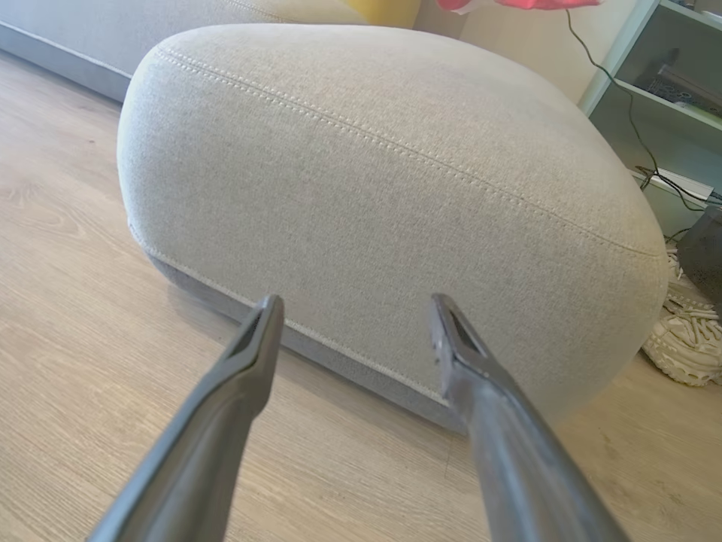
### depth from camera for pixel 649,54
~117.7 cm.

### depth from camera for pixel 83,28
~79.0 cm.

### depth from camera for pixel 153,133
~35.3 cm.

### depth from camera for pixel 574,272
~28.8 cm.

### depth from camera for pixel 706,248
~82.3 cm.

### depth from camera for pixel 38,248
~54.3 cm.

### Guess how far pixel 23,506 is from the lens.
~32.7 cm.

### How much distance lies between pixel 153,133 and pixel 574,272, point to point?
~40.1 cm.

